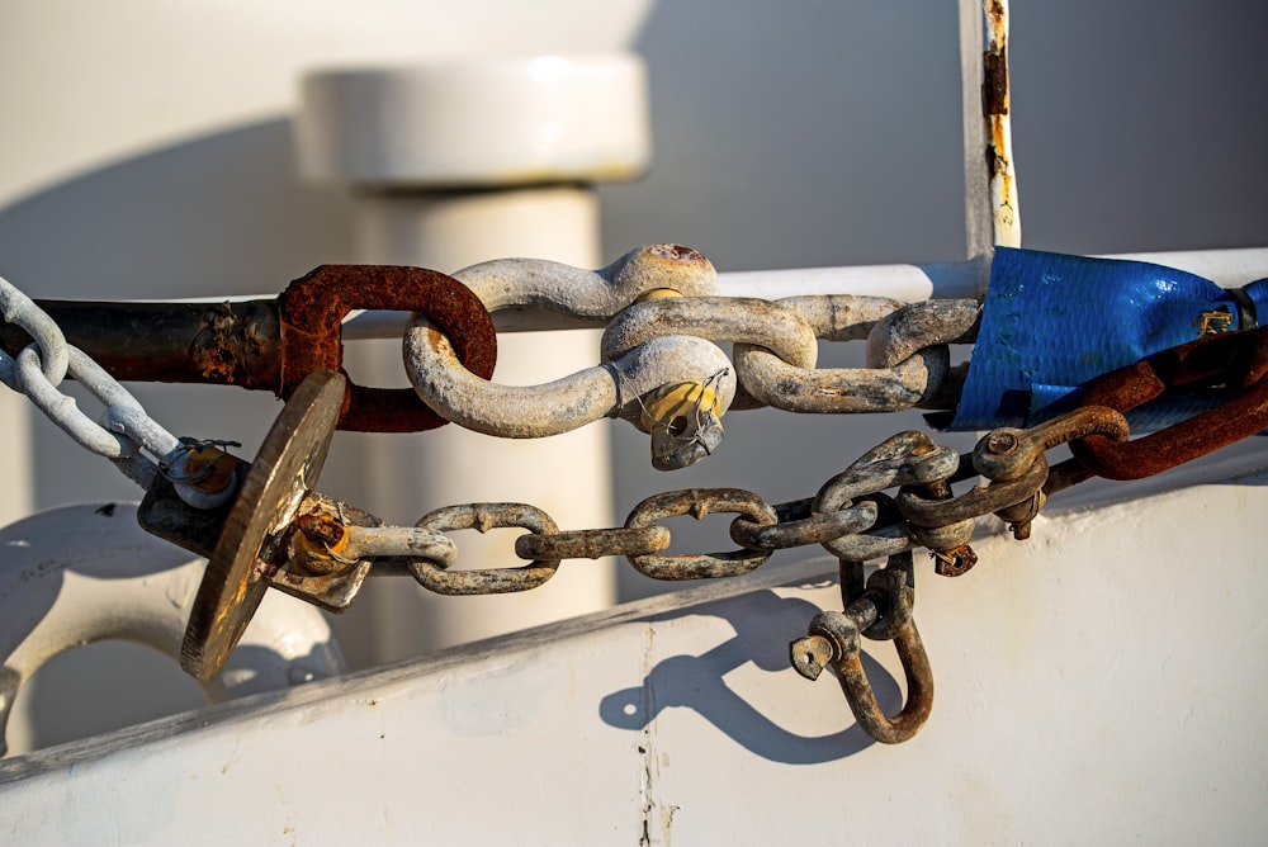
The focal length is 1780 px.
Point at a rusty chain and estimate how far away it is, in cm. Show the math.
Location: (756, 521)
Edge pixels: (287, 566), (1124, 439)
Size in the image = √((1124 - 287)² + (566 - 439)²) = 847 px
Physical size ≈ 52.1 cm
Depth = focal length · physical size / size in the image = 1780 · 52.1 / 847 = 109.5 cm
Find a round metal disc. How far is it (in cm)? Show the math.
Location: (261, 523)
Edge pixels: (193, 675), (327, 370)
Size in the image = √((327 - 193)² + (675 - 370)²) = 333 px
Physical size ≈ 19.3 cm
Depth = focal length · physical size / size in the image = 1780 · 19.3 / 333 = 103.2 cm
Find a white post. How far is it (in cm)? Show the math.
Location: (450, 221)
Edge pixels: (476, 64), (491, 632)
Size in the image = √((491 - 476)² + (632 - 64)²) = 568 px
Physical size ≈ 59.3 cm
Depth = focal length · physical size / size in the image = 1780 · 59.3 / 568 = 185.8 cm
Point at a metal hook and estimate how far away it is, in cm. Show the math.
Location: (847, 656)
Edge pixels: (845, 564), (883, 742)
Size in the image = √((883 - 845)² + (742 - 564)²) = 182 px
Physical size ≈ 12.0 cm
Depth = focal length · physical size / size in the image = 1780 · 12.0 / 182 = 117.4 cm
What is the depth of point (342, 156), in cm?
181.9
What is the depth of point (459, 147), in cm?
179.0
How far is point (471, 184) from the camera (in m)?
1.819
